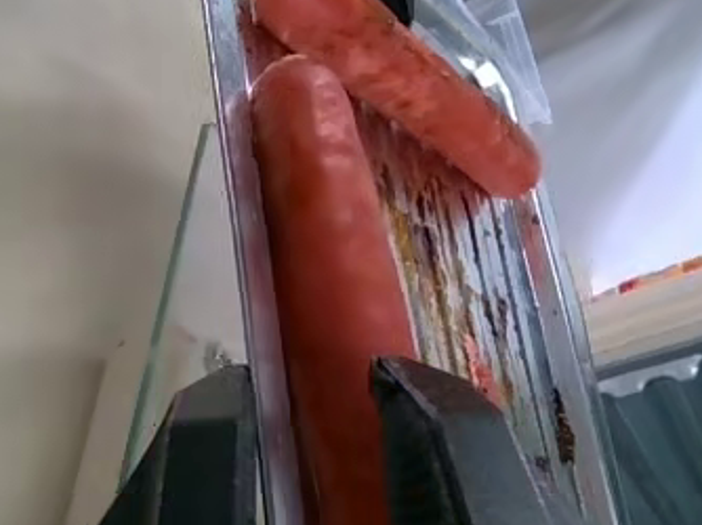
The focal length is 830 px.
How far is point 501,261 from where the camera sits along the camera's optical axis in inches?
8.18

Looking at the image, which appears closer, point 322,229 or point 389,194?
point 322,229

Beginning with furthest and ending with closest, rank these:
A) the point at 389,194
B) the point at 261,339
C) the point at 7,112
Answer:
the point at 7,112, the point at 389,194, the point at 261,339

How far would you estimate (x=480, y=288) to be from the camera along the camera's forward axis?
192 millimetres

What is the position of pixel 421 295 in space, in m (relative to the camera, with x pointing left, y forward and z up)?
(-0.014, 0.166, -0.007)

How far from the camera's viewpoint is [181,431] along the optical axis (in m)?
0.076

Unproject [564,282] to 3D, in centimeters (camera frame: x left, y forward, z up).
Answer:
(-5.7, 22.9, -0.6)

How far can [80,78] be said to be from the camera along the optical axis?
26.6 cm

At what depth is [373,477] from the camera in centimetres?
9.8

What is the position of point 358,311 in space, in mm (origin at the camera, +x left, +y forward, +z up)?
(-1, 109, -7)

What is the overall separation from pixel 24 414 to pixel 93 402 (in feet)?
0.076

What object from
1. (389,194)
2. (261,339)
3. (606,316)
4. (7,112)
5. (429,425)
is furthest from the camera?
(606,316)

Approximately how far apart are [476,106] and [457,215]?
25 mm

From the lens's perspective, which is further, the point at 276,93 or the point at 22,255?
the point at 22,255

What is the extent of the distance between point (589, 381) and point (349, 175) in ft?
0.414

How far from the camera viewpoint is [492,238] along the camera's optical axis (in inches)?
8.19

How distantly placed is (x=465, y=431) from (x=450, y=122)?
112 millimetres

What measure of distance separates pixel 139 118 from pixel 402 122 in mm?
142

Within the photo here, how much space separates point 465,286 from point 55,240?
0.370 feet

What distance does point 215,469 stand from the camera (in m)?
0.071

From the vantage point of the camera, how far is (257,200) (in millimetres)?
120

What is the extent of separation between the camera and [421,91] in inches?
6.59

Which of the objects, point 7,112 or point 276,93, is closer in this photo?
point 276,93
